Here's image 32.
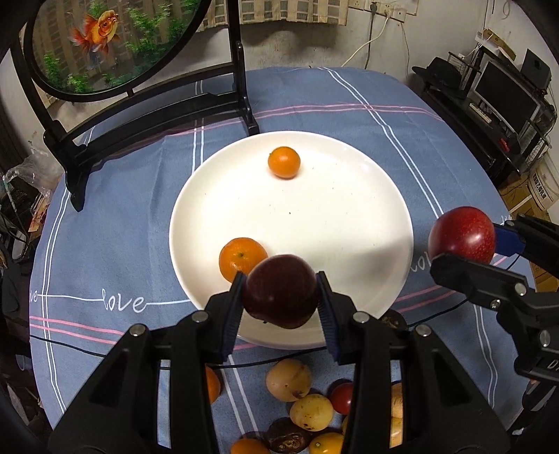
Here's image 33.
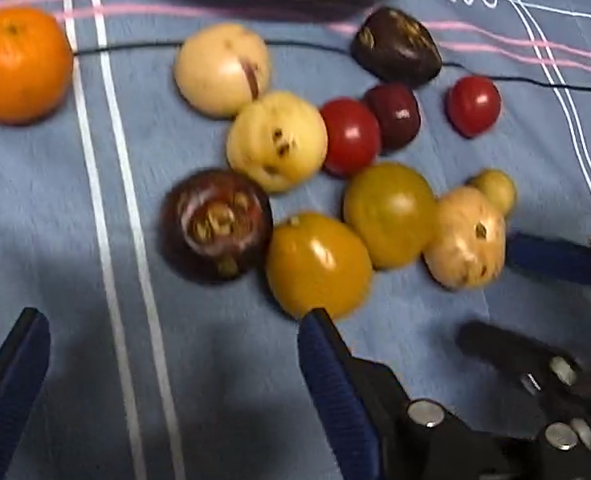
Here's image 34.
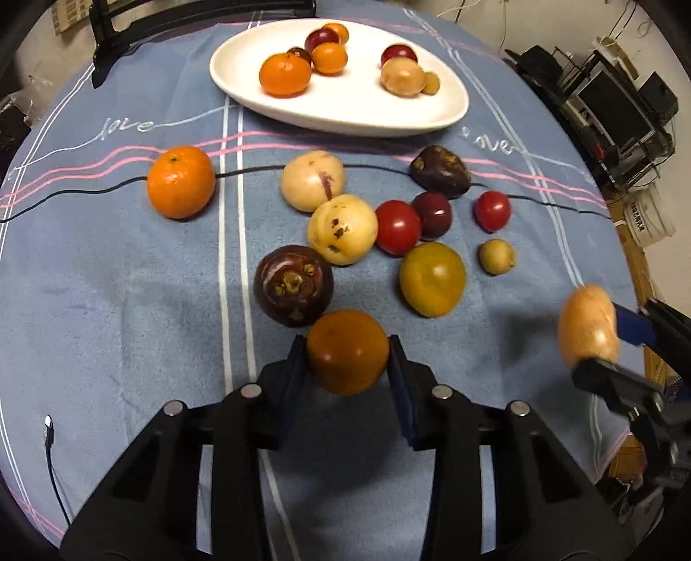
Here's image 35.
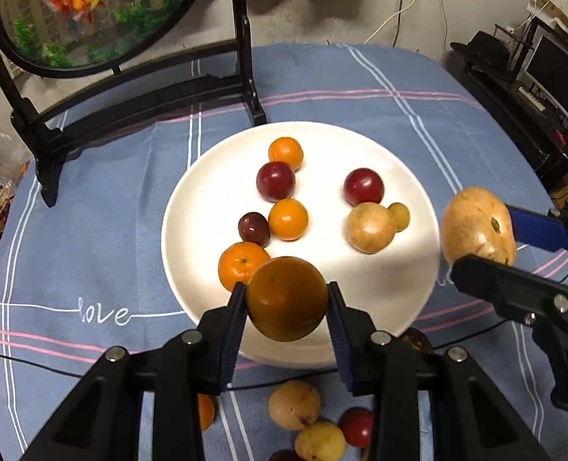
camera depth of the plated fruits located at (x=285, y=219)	223 mm
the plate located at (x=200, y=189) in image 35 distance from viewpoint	254 mm
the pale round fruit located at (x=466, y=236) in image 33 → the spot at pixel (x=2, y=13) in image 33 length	203 mm
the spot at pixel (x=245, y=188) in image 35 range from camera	269 mm
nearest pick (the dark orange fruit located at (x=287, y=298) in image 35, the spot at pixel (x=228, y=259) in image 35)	the dark orange fruit located at (x=287, y=298) in image 35
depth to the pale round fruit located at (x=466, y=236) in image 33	199 mm
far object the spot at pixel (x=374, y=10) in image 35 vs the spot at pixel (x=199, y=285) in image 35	the spot at pixel (x=374, y=10) in image 35
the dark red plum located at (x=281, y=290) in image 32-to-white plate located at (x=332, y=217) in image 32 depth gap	145 mm
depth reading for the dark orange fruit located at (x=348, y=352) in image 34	100 mm
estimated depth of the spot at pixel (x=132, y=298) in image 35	216 mm
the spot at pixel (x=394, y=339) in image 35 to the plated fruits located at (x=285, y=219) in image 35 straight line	158 mm
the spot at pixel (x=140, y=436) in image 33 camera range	154 mm
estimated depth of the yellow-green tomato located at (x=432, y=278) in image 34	131 mm
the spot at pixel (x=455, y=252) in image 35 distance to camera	90 mm
